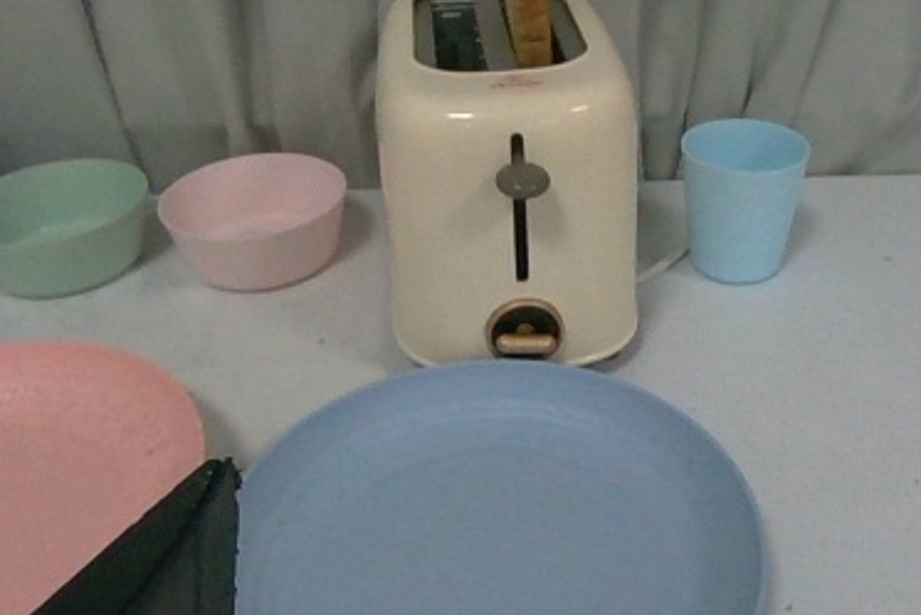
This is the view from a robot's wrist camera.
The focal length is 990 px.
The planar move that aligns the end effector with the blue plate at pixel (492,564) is 2.0 centimeters left and 25.7 centimeters down.
